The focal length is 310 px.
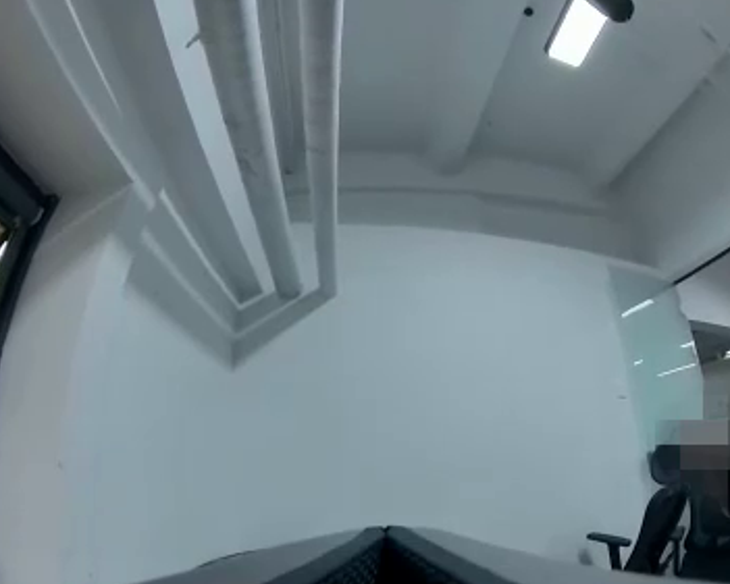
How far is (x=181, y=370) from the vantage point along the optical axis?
3.418 feet

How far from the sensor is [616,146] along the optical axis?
247.8 cm

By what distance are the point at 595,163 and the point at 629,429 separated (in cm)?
262.2

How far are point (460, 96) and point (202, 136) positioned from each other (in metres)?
1.758

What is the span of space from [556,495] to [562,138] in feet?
9.673

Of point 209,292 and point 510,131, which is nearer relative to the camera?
point 209,292

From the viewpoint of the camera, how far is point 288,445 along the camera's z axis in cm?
135.9

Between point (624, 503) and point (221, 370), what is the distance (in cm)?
243.6

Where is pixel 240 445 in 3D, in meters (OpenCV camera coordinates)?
(-0.623, 0.715, 1.341)

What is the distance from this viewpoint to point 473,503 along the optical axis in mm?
1238

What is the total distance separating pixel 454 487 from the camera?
128.1 cm

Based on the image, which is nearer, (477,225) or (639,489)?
(639,489)

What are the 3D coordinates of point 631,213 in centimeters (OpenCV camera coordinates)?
(273.9, -100.1, 274.1)

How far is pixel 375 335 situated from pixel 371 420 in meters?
0.462

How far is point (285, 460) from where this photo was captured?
4.336ft

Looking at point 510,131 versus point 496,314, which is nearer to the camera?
point 496,314

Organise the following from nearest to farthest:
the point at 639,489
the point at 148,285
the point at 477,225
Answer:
1. the point at 148,285
2. the point at 639,489
3. the point at 477,225

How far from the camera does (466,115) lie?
214.2 cm

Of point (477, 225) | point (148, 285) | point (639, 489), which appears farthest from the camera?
point (477, 225)

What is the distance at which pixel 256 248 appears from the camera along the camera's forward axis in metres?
1.537

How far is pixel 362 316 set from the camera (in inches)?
68.18

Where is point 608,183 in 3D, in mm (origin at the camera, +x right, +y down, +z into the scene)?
(2474, -1278, 2808)

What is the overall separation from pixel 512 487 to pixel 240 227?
1.805m
